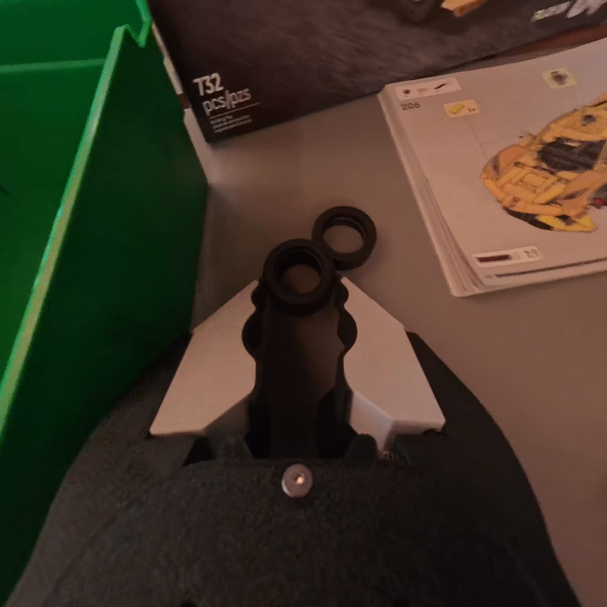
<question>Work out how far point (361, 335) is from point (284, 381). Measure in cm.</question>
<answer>7.8 cm</answer>
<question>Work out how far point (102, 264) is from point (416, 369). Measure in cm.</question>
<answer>10.6 cm</answer>
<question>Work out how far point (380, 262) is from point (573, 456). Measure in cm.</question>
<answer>14.6 cm</answer>
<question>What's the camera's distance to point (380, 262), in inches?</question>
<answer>6.9 in</answer>
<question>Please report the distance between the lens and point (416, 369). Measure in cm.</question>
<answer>7.9 cm</answer>
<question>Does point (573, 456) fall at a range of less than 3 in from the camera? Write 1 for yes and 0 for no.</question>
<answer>0</answer>
